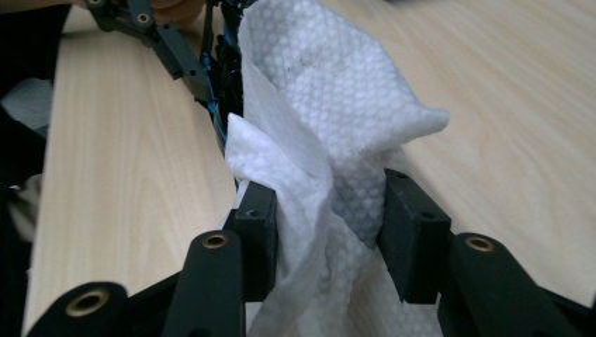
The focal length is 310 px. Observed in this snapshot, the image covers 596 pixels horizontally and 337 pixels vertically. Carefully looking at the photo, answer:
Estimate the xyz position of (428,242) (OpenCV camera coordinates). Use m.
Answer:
(0.030, 0.017, 0.070)

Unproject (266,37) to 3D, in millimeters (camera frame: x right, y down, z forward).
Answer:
(-10, -44, 101)

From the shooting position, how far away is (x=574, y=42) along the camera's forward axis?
18.5 centimetres

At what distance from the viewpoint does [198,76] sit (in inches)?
6.09

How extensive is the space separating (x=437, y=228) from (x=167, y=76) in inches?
9.15

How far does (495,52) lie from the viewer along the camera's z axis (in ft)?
0.63

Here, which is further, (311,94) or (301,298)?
(311,94)

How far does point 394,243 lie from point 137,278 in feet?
0.43

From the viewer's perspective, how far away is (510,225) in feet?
0.44

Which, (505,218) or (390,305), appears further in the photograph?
(505,218)

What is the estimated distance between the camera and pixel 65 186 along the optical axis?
194 mm

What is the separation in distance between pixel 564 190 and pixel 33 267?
10.64 inches

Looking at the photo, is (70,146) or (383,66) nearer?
(383,66)

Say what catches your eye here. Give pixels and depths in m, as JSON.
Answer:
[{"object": "white wipe", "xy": [331, 120], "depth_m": 0.096}]

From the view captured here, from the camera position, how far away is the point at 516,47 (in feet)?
0.63

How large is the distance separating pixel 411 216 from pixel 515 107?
140 millimetres

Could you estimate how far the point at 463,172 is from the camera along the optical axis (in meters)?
0.15

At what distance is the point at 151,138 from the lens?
0.669 feet
